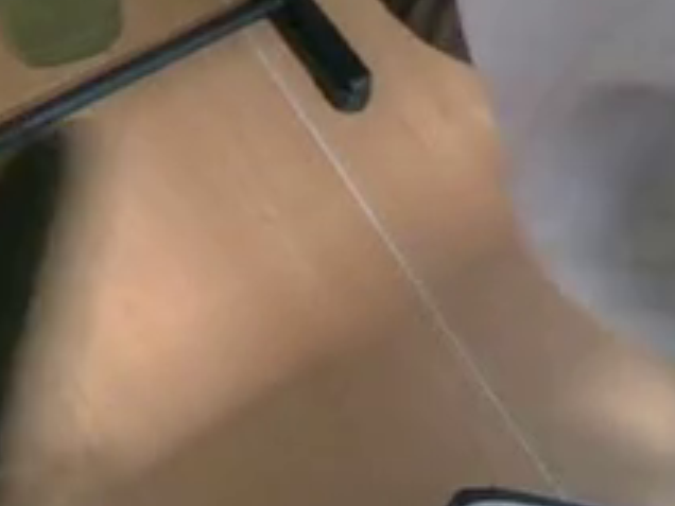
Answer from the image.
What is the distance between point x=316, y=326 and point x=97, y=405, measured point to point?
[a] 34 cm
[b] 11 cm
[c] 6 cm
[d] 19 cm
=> d
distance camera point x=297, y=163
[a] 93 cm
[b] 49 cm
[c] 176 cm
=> a
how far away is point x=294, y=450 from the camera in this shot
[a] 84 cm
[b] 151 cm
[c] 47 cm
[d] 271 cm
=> a
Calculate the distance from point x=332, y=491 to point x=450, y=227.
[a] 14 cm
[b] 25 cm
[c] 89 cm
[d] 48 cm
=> b
